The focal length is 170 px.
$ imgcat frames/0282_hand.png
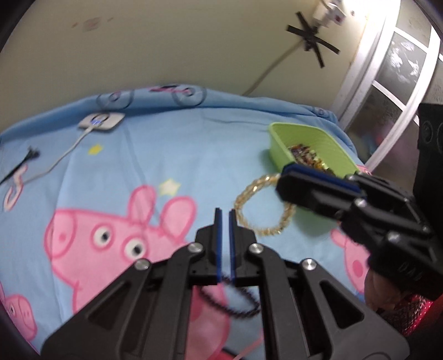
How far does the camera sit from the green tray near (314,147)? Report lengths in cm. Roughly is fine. 34
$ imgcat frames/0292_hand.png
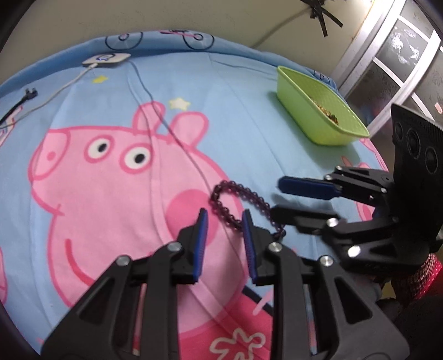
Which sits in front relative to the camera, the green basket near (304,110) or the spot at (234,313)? spot at (234,313)
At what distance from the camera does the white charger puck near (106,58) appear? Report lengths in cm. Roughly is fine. 20
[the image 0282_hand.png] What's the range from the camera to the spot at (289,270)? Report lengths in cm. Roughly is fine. 7
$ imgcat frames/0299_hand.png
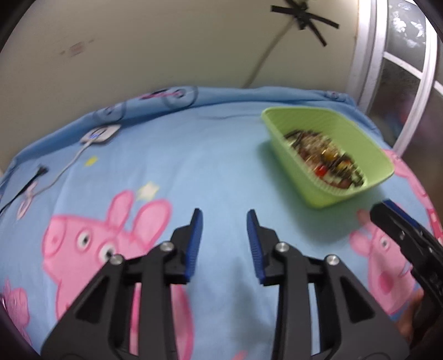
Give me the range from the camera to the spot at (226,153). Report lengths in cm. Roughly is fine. 24
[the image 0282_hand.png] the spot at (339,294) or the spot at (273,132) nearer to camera spot at (339,294)
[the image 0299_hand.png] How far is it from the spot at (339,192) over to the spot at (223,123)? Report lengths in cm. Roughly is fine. 23
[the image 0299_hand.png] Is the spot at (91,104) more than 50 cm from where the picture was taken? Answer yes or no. no
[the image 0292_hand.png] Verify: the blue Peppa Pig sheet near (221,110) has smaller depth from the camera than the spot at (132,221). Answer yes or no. no
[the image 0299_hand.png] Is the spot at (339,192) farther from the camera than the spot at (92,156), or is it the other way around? spot at (92,156)
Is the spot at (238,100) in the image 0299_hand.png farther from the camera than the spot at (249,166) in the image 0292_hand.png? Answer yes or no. yes
